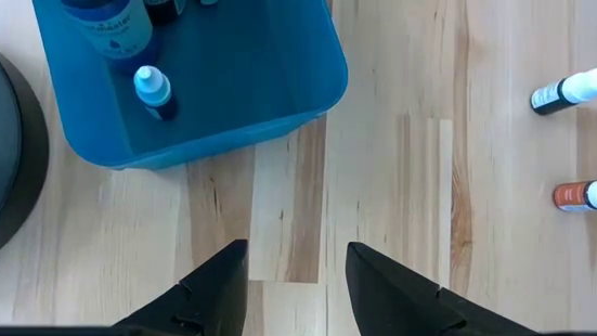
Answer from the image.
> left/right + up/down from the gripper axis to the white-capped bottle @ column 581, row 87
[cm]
17.8 cm right, 4.7 cm up
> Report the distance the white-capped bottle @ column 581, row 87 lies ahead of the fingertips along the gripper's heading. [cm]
12.6 cm
